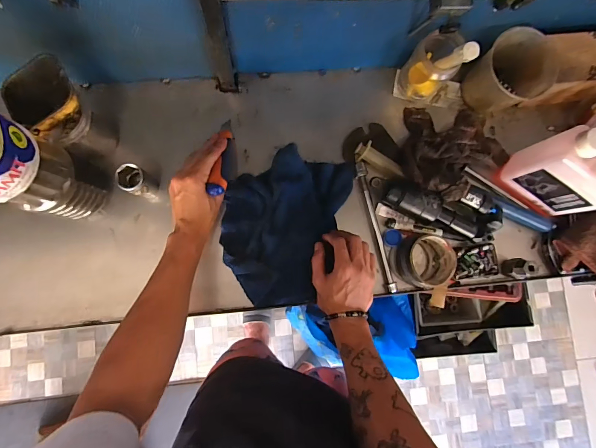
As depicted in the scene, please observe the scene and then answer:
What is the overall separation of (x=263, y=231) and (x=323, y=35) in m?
0.329

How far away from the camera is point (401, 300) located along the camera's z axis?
918 mm

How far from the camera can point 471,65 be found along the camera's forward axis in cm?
60.9

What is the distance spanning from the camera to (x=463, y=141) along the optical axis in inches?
23.89

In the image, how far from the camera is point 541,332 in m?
1.521

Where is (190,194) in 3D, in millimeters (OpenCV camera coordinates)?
(-161, -44, 509)

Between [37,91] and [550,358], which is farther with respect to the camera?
[550,358]

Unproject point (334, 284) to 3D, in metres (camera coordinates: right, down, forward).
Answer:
(0.058, 0.094, 0.531)

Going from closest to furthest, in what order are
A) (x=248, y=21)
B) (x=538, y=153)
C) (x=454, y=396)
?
(x=248, y=21), (x=538, y=153), (x=454, y=396)

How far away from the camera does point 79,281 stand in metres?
0.583

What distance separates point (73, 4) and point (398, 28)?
44.7cm

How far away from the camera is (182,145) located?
0.613 meters

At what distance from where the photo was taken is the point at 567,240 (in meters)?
0.582

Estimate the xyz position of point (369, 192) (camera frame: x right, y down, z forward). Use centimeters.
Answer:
(12.9, -5.6, 61.0)

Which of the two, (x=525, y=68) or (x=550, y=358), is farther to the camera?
(x=550, y=358)

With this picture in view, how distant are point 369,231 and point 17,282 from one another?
61.4 centimetres

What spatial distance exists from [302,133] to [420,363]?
123.9 cm

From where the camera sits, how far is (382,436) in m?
0.382

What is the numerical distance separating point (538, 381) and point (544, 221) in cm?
126.9

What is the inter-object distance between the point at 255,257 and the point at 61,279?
33.6 centimetres

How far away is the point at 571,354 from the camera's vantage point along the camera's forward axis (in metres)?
1.513

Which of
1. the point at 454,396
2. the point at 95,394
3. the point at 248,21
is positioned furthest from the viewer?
the point at 454,396
